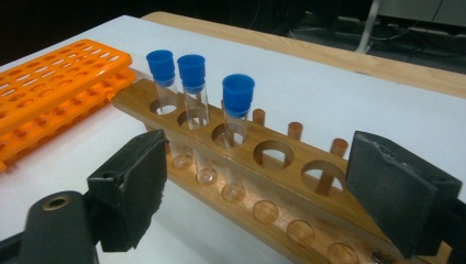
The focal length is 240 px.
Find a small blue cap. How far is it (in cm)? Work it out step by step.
Pixel: (159, 57)
Opposite edges: (158, 50), (164, 85)
Apparent span = √((164 - 158)² + (85 - 50)²) = 36 px
True span ≈ 2.2 cm
Distance from the camera = focal length × true span / apparent span = 240 × 2.2 / 36 = 14.7 cm
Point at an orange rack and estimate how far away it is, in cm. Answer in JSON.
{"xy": [55, 88], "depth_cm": 27.7}
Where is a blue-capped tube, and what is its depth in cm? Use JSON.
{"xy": [191, 63], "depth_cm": 13.7}
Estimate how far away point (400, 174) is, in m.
0.067
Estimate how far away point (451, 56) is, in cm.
146.9
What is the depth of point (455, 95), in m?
0.315
